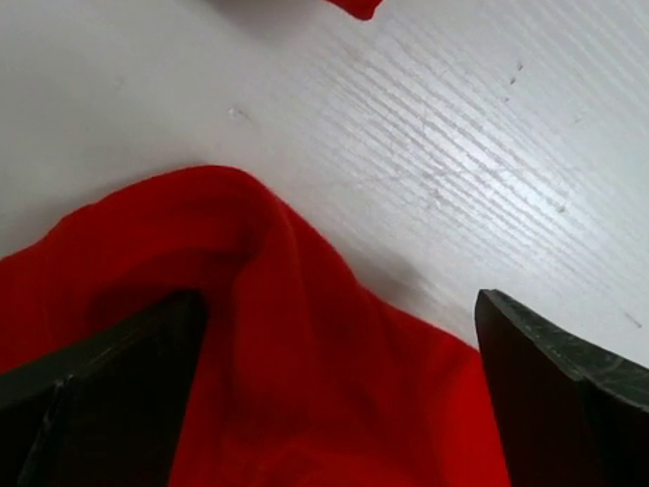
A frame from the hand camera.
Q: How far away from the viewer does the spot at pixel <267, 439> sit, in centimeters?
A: Maybe 15.6 cm.
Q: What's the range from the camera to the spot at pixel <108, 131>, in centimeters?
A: It's roughly 14.4 cm from the lens.
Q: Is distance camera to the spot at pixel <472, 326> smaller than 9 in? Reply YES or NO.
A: YES.
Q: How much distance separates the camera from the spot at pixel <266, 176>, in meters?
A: It's 0.153 m away.
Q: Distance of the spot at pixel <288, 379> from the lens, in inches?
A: I'd estimate 6.0 in.
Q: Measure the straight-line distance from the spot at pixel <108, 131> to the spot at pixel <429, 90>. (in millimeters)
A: Close to 88 mm.
